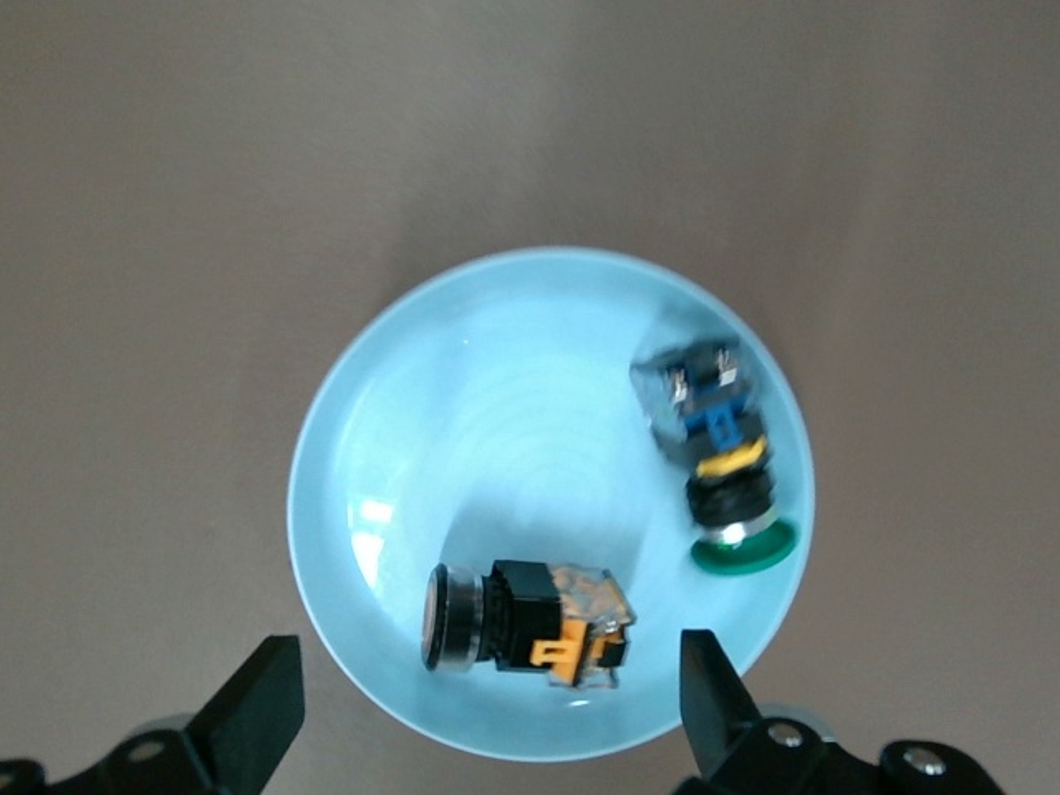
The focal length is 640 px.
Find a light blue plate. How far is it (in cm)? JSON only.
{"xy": [476, 434], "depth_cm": 23.5}
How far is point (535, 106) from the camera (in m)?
0.224
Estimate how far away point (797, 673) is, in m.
0.262
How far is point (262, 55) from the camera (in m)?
0.214
